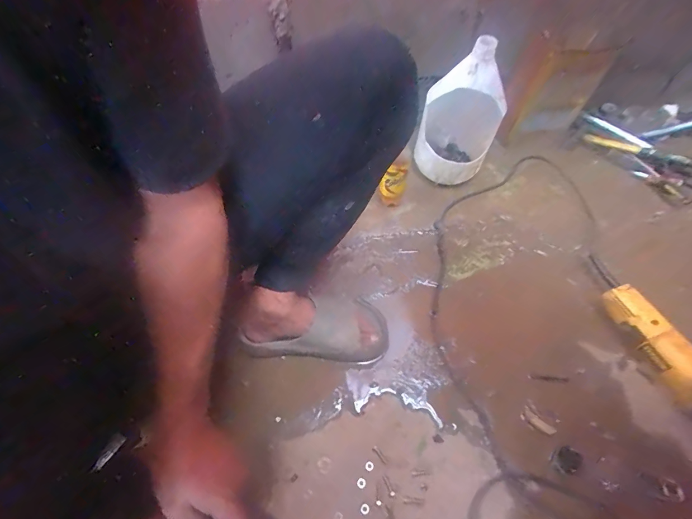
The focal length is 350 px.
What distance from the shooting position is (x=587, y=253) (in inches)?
28.61

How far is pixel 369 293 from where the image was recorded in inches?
26.85

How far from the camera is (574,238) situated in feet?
2.449

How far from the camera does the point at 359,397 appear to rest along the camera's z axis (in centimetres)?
59.0

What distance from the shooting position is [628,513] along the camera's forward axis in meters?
0.491

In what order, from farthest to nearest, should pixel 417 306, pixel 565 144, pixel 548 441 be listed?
1. pixel 565 144
2. pixel 417 306
3. pixel 548 441

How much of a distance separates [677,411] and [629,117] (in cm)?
80.0

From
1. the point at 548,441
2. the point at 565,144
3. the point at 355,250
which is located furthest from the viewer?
the point at 565,144

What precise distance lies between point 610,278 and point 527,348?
0.230 metres

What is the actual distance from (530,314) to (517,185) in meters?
0.342

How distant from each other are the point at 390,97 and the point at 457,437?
58.8cm

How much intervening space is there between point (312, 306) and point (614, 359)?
53.1 cm

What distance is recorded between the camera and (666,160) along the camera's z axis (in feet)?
2.491

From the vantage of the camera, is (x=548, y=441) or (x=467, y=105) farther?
(x=467, y=105)

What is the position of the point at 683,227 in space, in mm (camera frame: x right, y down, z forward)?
(691, -66, 721)

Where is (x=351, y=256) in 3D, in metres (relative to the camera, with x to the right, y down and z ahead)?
(0.011, -0.006, 0.740)

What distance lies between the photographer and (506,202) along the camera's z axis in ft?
2.697

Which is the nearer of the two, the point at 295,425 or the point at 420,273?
the point at 295,425

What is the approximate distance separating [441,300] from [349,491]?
360 mm

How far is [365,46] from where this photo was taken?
0.649 meters

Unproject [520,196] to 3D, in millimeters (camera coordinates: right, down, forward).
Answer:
(409, -148, 828)

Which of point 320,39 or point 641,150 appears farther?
point 641,150

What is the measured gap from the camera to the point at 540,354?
24.51 inches
